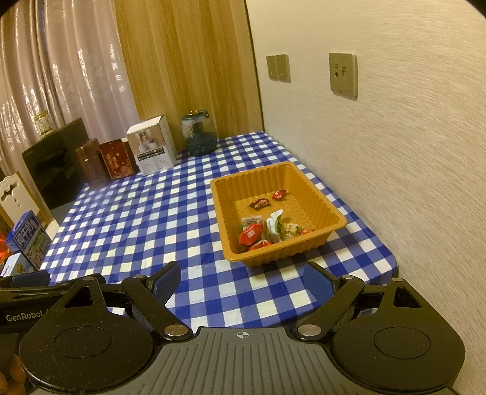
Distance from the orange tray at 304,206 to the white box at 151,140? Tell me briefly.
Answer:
About 0.583 m apart.
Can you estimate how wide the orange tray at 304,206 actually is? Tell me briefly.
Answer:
Something like 0.219 m.
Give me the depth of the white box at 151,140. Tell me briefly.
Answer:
About 0.750 m from the camera.
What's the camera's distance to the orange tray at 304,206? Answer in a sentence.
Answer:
It's 0.504 m away.
